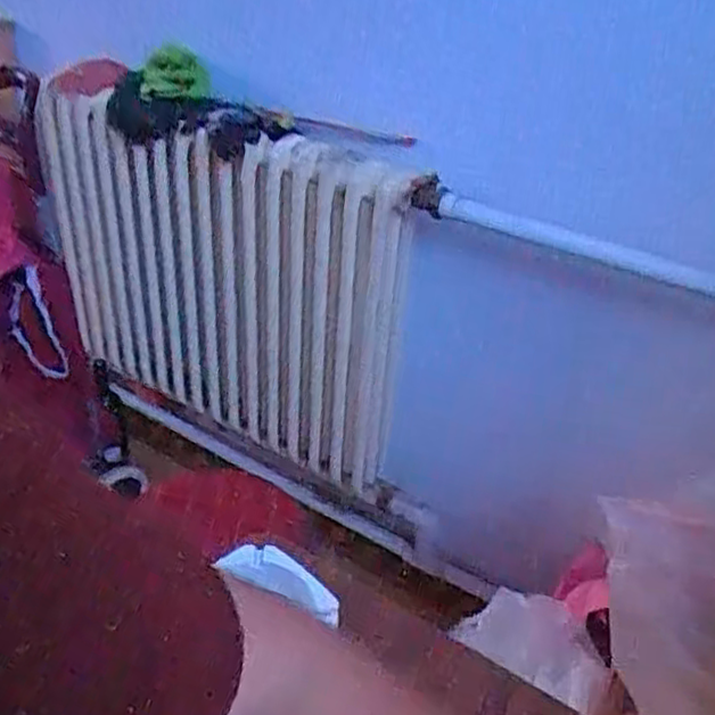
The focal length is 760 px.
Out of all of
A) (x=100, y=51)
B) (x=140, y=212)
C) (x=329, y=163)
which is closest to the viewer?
(x=329, y=163)

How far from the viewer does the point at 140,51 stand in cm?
115.6

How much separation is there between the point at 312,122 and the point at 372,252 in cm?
19.6

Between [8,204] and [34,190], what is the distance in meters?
0.054

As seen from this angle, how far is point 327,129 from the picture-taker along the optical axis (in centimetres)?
100.5

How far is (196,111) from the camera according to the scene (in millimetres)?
1111

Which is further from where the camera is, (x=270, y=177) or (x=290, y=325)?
(x=290, y=325)

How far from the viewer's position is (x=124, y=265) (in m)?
1.414

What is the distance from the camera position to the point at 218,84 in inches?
43.06

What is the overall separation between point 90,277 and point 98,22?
0.490 metres

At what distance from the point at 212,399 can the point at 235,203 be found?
41.6 cm

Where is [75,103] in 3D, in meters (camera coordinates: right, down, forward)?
(-0.469, -0.423, 1.267)

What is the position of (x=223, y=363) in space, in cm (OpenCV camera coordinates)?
(-25.1, 1.2, 142.7)

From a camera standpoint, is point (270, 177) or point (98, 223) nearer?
point (270, 177)

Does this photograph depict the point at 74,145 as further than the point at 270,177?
Yes

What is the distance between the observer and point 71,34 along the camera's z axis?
1223 millimetres

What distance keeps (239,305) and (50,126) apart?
454 mm

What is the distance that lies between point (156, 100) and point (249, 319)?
0.375m

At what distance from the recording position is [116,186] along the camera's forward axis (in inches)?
51.83

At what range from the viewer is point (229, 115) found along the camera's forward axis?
1.089 m

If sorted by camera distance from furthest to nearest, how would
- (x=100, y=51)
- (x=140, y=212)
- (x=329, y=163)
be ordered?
(x=140, y=212), (x=100, y=51), (x=329, y=163)

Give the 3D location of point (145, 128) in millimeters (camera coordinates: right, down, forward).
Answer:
(-331, -357, 1187)

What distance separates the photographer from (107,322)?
4.915 ft
